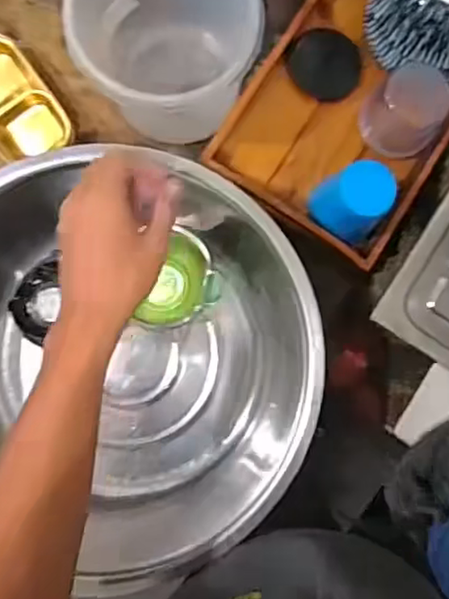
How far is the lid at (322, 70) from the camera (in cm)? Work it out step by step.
Edges: (284, 65), (362, 65)
Physical span ≈ 9.0 cm
Apparent span = 362 - 284 = 78 px
Focal length ≈ 620 px
Distance from the camera = focal length · physical span / apparent span = 620 · 9.0 / 78 = 71.5 cm
